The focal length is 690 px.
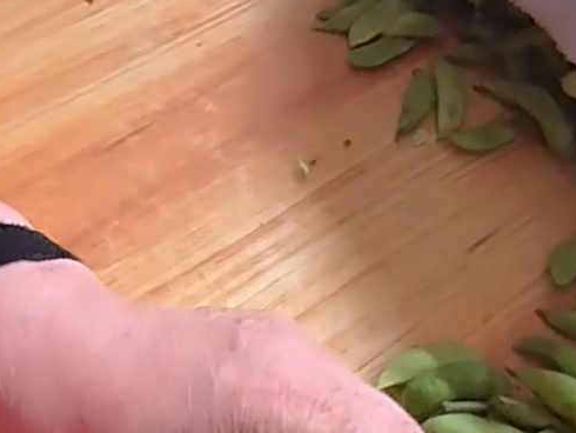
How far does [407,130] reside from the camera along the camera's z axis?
11.95 inches

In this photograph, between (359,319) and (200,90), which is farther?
(200,90)

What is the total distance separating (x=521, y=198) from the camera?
0.961 ft

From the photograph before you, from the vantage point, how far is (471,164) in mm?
299

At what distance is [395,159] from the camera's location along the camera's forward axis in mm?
299

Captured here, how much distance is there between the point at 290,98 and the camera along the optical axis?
1.018 ft

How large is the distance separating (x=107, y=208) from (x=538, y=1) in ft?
0.62

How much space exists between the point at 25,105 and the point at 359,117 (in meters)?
0.15

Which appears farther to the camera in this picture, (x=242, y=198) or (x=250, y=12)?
(x=250, y=12)

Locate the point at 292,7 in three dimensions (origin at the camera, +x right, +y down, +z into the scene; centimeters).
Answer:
(0.2, -10.3, 33.4)

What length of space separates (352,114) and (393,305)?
0.09 metres

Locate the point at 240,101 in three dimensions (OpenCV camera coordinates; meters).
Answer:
(-0.022, -0.052, 0.310)

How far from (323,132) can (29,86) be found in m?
0.14

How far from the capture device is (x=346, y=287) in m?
0.27

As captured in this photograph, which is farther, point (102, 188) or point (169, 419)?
point (102, 188)

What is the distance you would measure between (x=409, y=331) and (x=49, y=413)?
0.464ft

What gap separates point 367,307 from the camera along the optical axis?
0.885ft

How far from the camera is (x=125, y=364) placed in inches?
7.12

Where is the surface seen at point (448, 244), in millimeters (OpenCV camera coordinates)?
(64, 11, 283)

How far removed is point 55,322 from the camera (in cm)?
18.8

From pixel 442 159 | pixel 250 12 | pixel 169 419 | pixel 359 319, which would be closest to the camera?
pixel 169 419

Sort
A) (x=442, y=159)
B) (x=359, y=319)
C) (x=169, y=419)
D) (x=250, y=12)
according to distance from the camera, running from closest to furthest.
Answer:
(x=169, y=419), (x=359, y=319), (x=442, y=159), (x=250, y=12)
